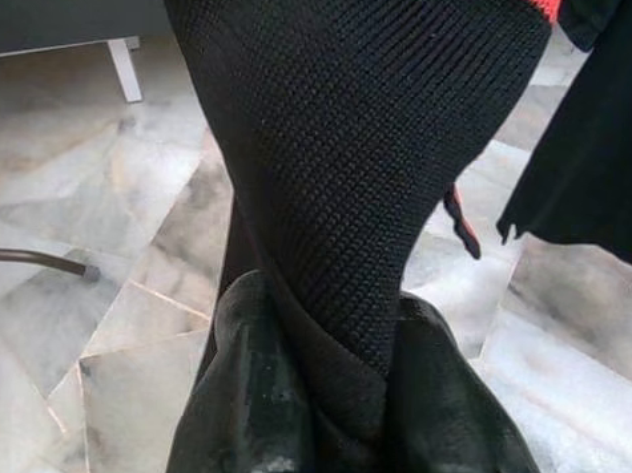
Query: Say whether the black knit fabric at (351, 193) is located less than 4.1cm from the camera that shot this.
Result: No.
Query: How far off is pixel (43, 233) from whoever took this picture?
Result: About 105.6cm from the camera.
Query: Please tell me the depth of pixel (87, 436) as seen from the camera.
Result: 80.8cm, roughly.
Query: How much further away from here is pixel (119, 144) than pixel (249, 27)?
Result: Pixel (119, 144) is 115.5cm farther back.
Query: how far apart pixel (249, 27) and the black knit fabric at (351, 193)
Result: It's about 2.6cm.
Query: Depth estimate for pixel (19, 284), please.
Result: I'd estimate 97.6cm.
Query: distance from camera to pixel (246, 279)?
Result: It's roughly 7.5cm from the lens.
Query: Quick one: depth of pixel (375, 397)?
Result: Maybe 6.3cm.
